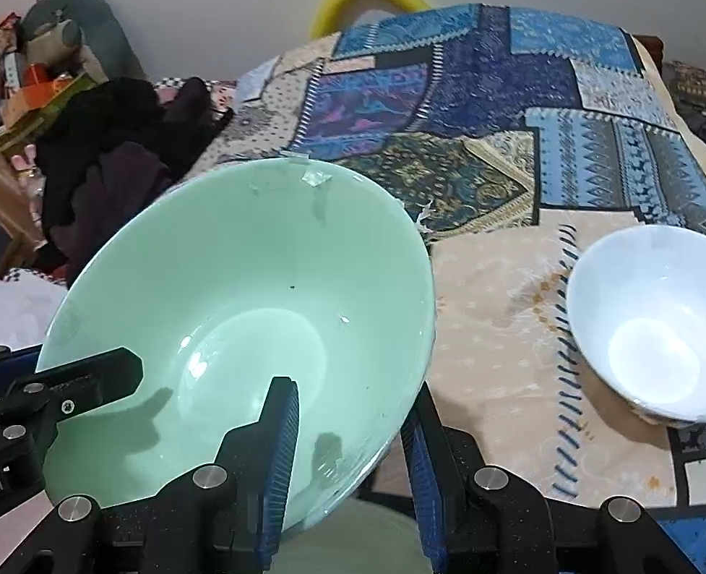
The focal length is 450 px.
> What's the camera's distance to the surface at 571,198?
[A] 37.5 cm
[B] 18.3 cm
[A] 37.5 cm
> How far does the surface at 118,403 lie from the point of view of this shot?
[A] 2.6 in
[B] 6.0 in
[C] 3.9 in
[B] 6.0 in
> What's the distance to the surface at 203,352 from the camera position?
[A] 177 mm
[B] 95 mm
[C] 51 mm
[A] 177 mm
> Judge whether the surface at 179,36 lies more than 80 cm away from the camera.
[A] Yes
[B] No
[A] Yes
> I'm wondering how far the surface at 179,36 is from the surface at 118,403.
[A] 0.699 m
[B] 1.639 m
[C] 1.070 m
[B] 1.639 m
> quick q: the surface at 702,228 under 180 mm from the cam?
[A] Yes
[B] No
[B] No
